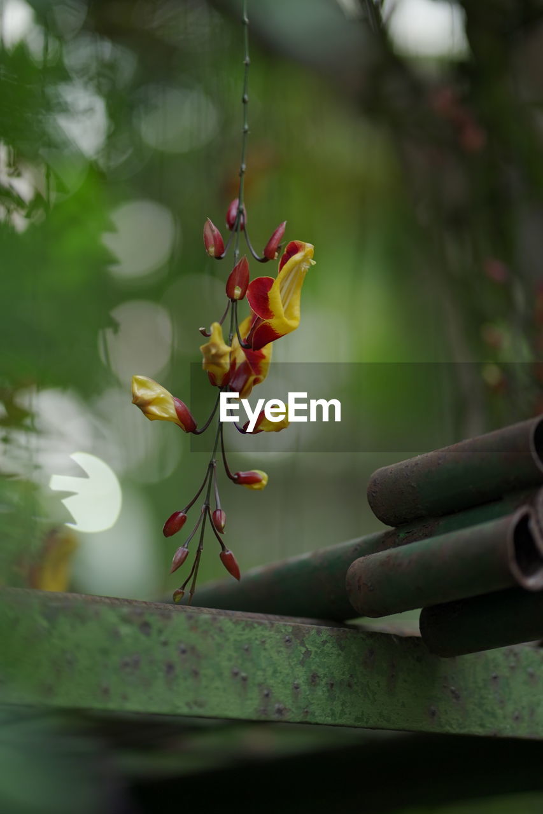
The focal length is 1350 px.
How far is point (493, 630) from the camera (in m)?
0.619
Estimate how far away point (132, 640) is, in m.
0.563
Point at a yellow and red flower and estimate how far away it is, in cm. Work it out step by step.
Pixel: (279, 296)
Endpoints: (254, 350), (303, 243)
Span in the image = √((303 - 254)² + (350 - 243)²) = 118 px
True span ≈ 5.8 cm
Depth = focal length × true span / span in the image = 1350 × 5.8 / 118 = 66.4 cm
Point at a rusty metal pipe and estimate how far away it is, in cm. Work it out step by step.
Pixel: (331, 565)
Endpoints: (200, 607), (542, 494)
Span in the image = √((542 - 200)² + (607 - 494)²) = 360 px
True span ≈ 19.1 cm
Depth = focal length × true span / span in the image = 1350 × 19.1 / 360 = 71.6 cm
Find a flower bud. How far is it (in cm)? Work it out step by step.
Pixel: (160, 404)
Endpoints: (132, 383), (195, 428)
Span in the image = √((195 - 132)² + (428 - 383)²) = 77 px
True span ≈ 3.8 cm
Depth = focal length × true span / span in the image = 1350 × 3.8 / 77 = 66.6 cm
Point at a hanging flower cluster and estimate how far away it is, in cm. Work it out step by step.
Pixel: (233, 371)
Endpoints: (177, 598), (282, 224)
Span in the image = √((282 - 177)² + (598 - 224)²) = 388 px
True span ≈ 19.3 cm
Depth = focal length × true span / span in the image = 1350 × 19.3 / 388 = 67.2 cm
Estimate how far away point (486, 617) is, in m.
0.621
